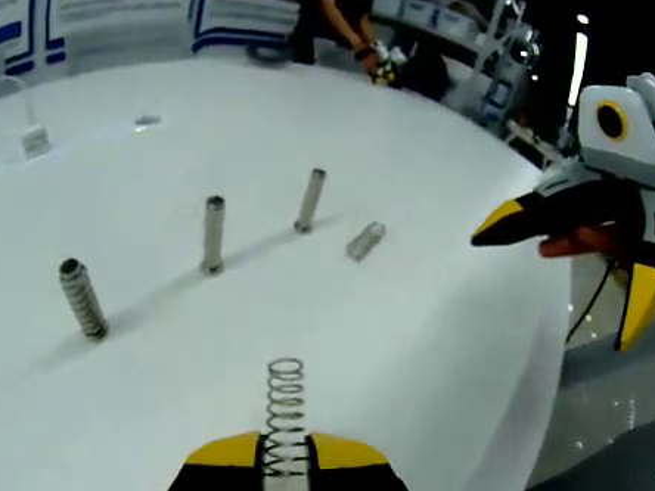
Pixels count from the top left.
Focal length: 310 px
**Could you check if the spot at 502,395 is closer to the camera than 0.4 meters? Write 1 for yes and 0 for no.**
1

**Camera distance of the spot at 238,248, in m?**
0.235 meters

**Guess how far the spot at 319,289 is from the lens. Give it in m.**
0.228 meters

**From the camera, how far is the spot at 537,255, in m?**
0.438 meters

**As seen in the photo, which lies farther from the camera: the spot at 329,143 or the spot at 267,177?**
the spot at 329,143

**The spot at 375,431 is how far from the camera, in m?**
0.157 meters

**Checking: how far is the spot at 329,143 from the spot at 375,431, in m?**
0.403 meters

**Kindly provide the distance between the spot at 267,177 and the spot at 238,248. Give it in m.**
0.123 meters

